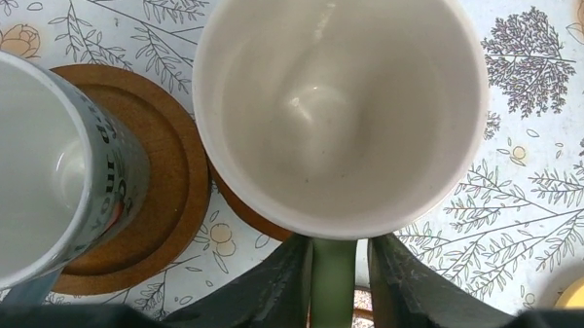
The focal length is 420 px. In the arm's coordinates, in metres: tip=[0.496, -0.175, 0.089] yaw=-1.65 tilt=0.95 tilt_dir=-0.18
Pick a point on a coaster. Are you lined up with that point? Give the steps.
Coaster: at (126, 261)
Spot straight below the gripper: (338, 238)
Offset right in the image ≈ -0.093 m
Offset up in the image ≈ -0.014 m
Image right, in the arm's axes = (cos(yaw), sin(yaw)) = (cos(-1.65), sin(-1.65)) = (-0.079, -0.997)
Image up, in the arm's axes = (-sin(yaw), cos(yaw)) = (0.997, -0.079)
Move = offset right · image right + offset up · image up = -0.093 · (-0.079, -0.997) + (-0.014) · (0.997, -0.079) = (-0.007, 0.094) m
Target = tip + move = (0.496, -0.175) + (-0.007, 0.094) = (0.489, -0.081) m
Length of the move = √((-0.007)² + 0.094²) = 0.094 m
Lined up (within 0.02 m)? 0.094 ≥ 0.02, so no
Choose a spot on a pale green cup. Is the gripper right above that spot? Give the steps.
Pale green cup: at (341, 83)
Spot straight below the gripper: (338, 238)
Offset right in the image ≈ 0.003 m
Offset up in the image ≈ 0.062 m
Image right, in the arm's axes = (cos(yaw), sin(yaw)) = (cos(-1.65), sin(-1.65)) = (-0.079, -0.997)
Image up, in the arm's axes = (-sin(yaw), cos(yaw)) = (0.997, -0.079)
Move = offset right · image right + offset up · image up = 0.003 · (-0.079, -0.997) + 0.062 · (0.997, -0.079) = (0.062, -0.008) m
Target = tip + move = (0.496, -0.175) + (0.062, -0.008) = (0.558, -0.183) m
Length of the move = √(0.062² + (-0.008)²) = 0.063 m
Lined up (within 0.02 m)? 0.063 ≥ 0.02, so no
